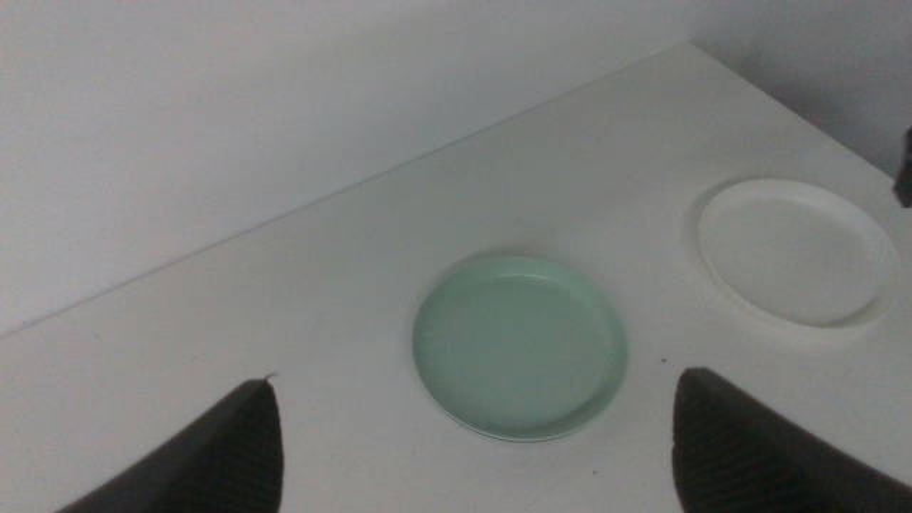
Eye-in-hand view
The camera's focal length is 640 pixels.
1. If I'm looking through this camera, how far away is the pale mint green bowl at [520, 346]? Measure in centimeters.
Its depth is about 57.8 cm.
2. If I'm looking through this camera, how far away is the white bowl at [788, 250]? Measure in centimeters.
Its depth is about 63.0 cm.
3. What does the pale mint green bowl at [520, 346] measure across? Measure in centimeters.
About 18.5 cm across.
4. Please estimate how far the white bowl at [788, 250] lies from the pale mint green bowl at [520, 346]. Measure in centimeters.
Somewhere around 28.4 cm.
